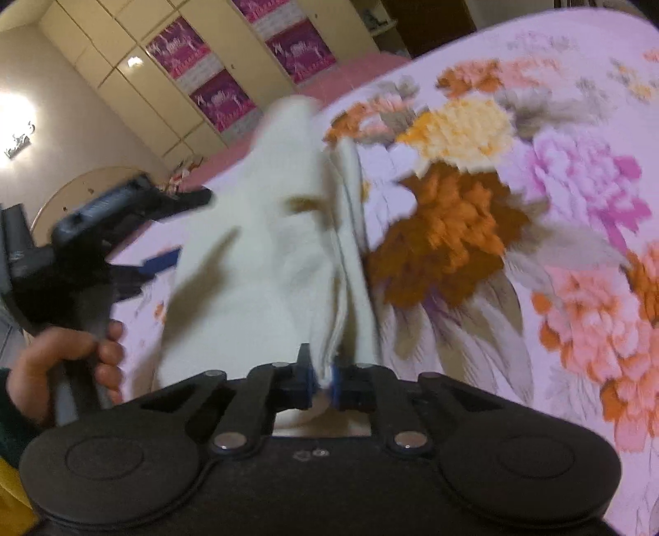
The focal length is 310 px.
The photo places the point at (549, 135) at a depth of seventeen centimetres.
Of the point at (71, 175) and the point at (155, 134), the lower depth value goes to the point at (71, 175).
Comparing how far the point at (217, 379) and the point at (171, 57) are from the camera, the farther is the point at (171, 57).
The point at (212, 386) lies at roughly eight centimetres from the camera.
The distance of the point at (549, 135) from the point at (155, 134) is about two hundred eighty-eight centimetres.
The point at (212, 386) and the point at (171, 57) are two hundred seventy-two centimetres apart.
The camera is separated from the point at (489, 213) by seventeen centimetres.
